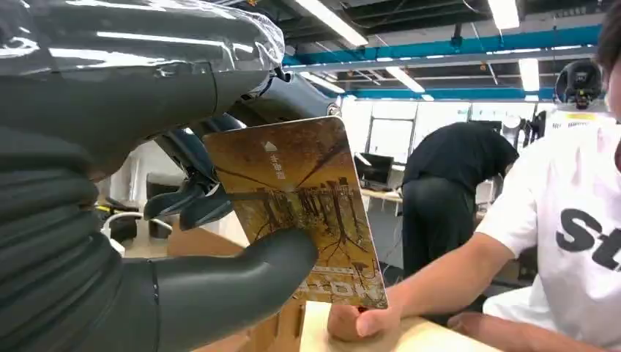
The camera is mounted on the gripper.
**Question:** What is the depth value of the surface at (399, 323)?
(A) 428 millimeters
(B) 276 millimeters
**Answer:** A

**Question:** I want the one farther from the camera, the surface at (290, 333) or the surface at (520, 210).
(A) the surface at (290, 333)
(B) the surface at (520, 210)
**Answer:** B

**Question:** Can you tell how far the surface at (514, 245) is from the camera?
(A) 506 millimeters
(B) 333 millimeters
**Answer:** A

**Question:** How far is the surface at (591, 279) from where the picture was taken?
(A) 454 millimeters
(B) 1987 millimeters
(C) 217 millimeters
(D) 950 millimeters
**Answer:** A

